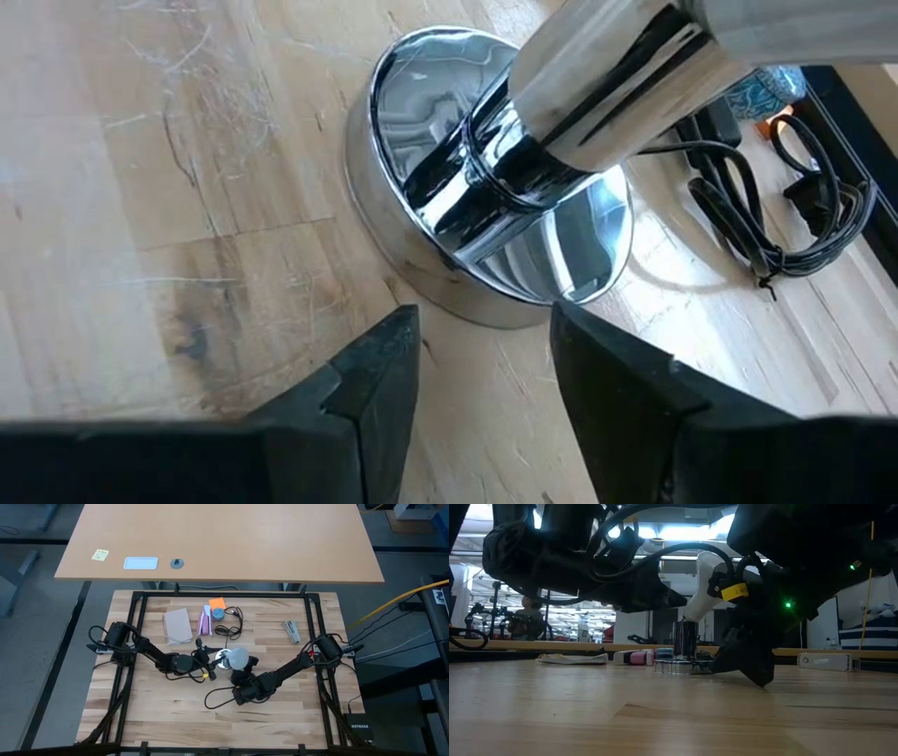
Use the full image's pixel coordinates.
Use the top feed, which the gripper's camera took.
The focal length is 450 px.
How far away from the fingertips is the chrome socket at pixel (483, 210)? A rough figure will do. Roughly 0.03 m
